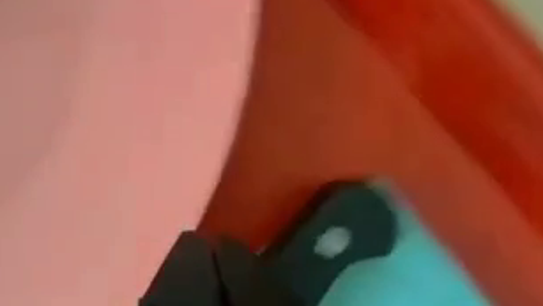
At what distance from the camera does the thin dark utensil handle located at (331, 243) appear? Close to 5.2 in.
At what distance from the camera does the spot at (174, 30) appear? Close to 5.2 in.
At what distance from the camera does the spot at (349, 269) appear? Close to 5.7 in.
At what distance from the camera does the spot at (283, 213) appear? Close to 5.7 in.
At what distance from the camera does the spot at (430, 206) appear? Close to 6.1 in.
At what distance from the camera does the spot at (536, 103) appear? Close to 5.5 in.
